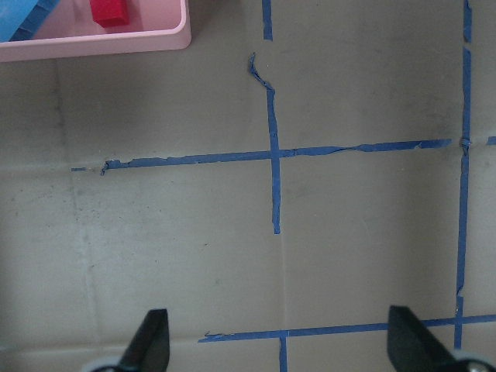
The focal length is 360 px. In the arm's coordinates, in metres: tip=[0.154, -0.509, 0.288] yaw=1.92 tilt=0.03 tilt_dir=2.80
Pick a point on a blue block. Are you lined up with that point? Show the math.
Blue block: pixel (21, 15)
Going straight down, the gripper lands at: (255, 210)
Error right in the picture ≈ -0.248 m
Error up in the picture ≈ 0.222 m
Picture right, in the arm's axes = (cos(yaw), sin(yaw)) = (cos(1.92), sin(1.92)) = (-0.342, 0.940)
Picture up, in the arm's axes = (-sin(yaw), cos(yaw)) = (-0.940, -0.342)
Move = error right * picture right + error up * picture up = -0.248 * (-0.342, 0.940) + 0.222 * (-0.940, -0.342) = (-0.124, -0.309) m
New position = tip + move = (0.154, -0.509) + (-0.124, -0.309) = (0.030, -0.818) m
Length of the move = sqrt((-0.124)^2 + (-0.309)^2) = 0.333 m
Lined up (within 0.02 m)? 0.333 >= 0.02, so no
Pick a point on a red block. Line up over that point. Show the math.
Red block: pixel (109, 13)
Going straight down, the gripper lands at: (255, 210)
Error right in the picture ≈ -0.155 m
Error up in the picture ≈ 0.224 m
Picture right, in the arm's axes = (cos(yaw), sin(yaw)) = (cos(1.92), sin(1.92)) = (-0.342, 0.940)
Picture up, in the arm's axes = (-sin(yaw), cos(yaw)) = (-0.940, -0.342)
Move = error right * picture right + error up * picture up = -0.155 * (-0.342, 0.940) + 0.224 * (-0.940, -0.342) = (-0.158, -0.222) m
New position = tip + move = (0.154, -0.509) + (-0.158, -0.222) = (-0.004, -0.731) m
Length of the move = sqrt((-0.158)^2 + (-0.222)^2) = 0.272 m
Lined up to begin with (within 0.02 m)? 0.272 >= 0.02, so no
